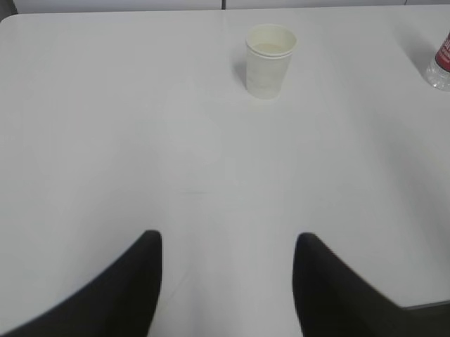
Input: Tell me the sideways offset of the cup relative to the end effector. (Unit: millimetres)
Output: 62 mm to the right
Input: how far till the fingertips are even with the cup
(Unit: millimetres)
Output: 428 mm
